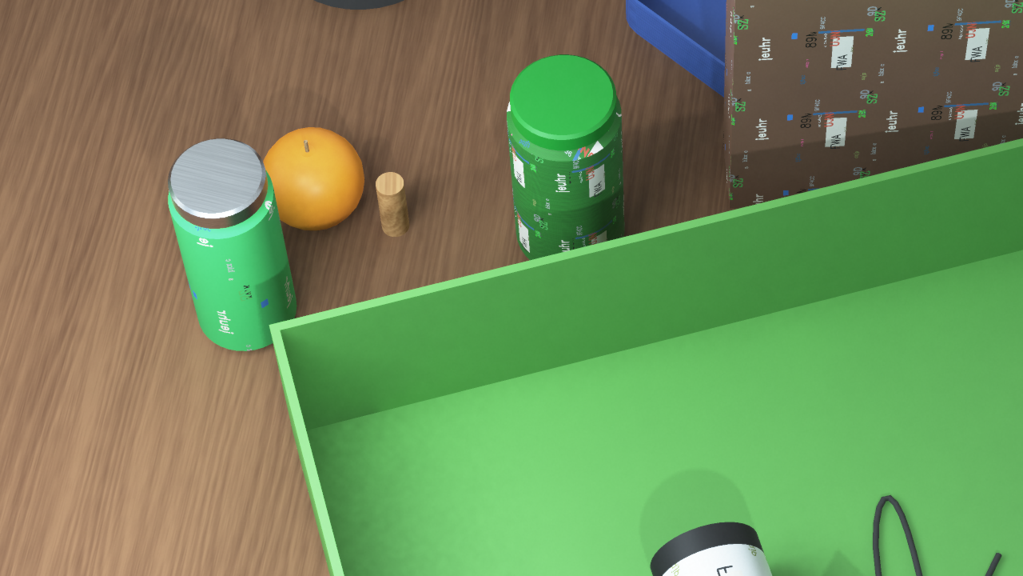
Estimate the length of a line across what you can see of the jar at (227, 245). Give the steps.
True size ≈ 6.2 cm
Endpoints: (182, 257), (281, 231)
Size in pixels = sqrt((281 - 182)^2 + (257 - 231)^2) = 102 px
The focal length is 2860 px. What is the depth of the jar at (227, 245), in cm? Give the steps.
Depth = focal length * true size / size in pixels = 2860 * 6.2 / 102 = 173.8 cm
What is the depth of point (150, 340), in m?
1.812
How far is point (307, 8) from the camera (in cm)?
195.4
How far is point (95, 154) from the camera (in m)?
1.895
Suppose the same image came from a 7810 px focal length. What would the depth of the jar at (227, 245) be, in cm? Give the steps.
Depth = focal length * true size / size in pixels = 7810 * 6.2 / 102 = 474.7 cm
